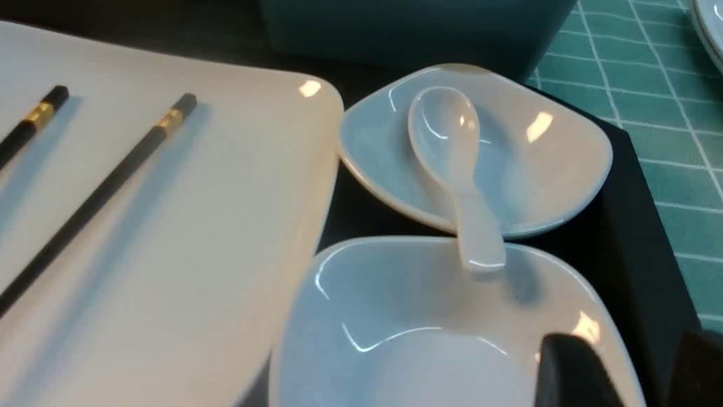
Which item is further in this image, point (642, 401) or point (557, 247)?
point (557, 247)

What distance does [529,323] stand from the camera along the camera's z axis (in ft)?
0.873

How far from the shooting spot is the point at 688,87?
446 mm

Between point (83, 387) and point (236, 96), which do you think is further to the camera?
point (236, 96)

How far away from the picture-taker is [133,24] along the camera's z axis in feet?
1.369

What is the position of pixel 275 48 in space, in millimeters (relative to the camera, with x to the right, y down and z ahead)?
(-54, -97, 407)

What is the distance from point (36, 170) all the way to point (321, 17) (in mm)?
173

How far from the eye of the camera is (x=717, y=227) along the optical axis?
0.336 metres

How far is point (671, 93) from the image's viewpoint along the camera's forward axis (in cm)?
43.7

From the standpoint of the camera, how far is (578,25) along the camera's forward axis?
0.506 metres

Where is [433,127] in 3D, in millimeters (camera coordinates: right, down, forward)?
(38, -41, 338)

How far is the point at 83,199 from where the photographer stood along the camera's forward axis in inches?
11.97

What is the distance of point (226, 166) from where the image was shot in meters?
0.331

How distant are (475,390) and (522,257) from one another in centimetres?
6.0

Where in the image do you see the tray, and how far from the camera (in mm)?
(639, 230), 285 mm

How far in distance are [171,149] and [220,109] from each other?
0.040 meters

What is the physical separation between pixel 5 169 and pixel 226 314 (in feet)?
0.453
